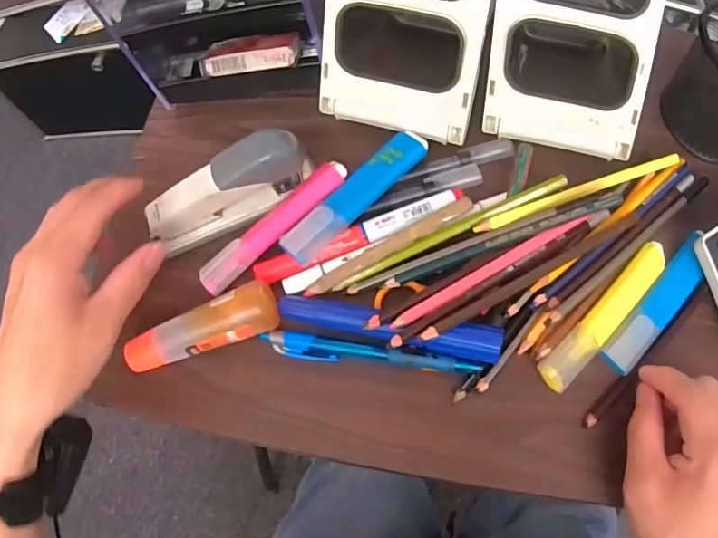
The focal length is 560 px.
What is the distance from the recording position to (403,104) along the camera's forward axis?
1.192 feet

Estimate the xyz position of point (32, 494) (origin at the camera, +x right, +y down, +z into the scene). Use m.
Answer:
(-0.194, 0.126, 0.265)

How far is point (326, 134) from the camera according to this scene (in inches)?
15.19

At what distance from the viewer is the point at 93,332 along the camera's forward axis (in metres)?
0.277

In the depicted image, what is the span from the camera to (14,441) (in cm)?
24.3

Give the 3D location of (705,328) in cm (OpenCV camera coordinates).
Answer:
(23.0, 3.4, 31.8)

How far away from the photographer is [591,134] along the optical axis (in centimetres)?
34.5

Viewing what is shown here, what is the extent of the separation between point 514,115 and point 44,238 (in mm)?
300

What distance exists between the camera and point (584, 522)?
0.468m

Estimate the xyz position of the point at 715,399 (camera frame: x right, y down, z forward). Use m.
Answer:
(0.195, 0.066, 0.253)

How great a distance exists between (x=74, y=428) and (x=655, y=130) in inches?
17.77

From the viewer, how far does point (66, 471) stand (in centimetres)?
30.4

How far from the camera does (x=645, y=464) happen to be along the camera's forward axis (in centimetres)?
26.5

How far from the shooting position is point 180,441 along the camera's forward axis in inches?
43.12
